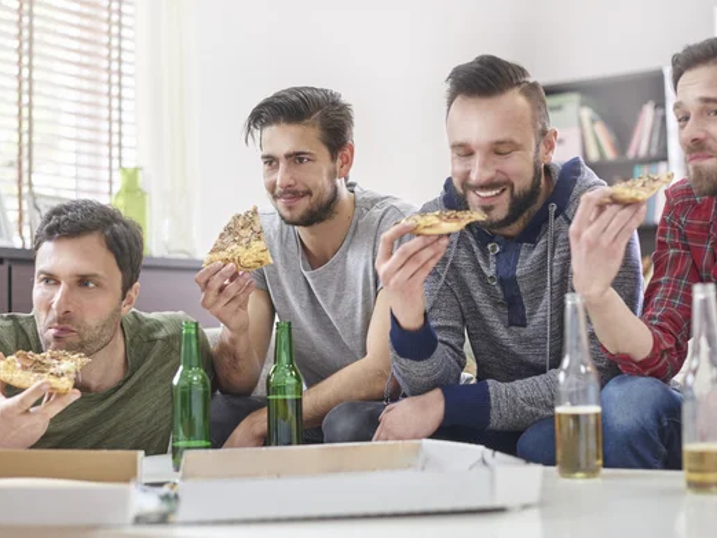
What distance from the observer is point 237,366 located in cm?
254

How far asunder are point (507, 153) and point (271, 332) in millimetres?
926

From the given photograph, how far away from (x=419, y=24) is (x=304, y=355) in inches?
129

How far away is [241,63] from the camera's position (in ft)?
15.3

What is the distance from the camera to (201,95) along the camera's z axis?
4549mm

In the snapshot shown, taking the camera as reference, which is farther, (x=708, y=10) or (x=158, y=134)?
(x=708, y=10)

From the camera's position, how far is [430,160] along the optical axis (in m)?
5.71

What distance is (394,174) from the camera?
553 centimetres

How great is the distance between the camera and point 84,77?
423 cm

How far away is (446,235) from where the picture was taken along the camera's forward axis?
1.97 m

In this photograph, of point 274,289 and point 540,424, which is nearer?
point 540,424

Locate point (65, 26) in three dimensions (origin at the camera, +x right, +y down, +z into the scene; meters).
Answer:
(-1.22, -1.01, 4.16)

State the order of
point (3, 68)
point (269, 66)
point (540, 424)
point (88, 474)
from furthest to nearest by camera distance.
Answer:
point (269, 66) > point (3, 68) > point (540, 424) > point (88, 474)

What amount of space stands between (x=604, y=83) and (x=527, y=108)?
3.32 m

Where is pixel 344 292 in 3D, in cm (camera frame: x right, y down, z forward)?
(-4, 6, 274)

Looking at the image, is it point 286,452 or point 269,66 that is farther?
point 269,66

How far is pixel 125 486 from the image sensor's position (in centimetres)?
102

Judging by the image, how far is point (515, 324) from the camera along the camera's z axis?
7.64ft

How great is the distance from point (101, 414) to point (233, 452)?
974 millimetres

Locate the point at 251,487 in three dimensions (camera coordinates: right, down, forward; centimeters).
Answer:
(-11, 23, 106)

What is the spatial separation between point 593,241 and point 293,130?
48.4 inches

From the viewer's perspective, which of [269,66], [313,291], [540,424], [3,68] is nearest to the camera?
[540,424]

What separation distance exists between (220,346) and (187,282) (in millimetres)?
1270
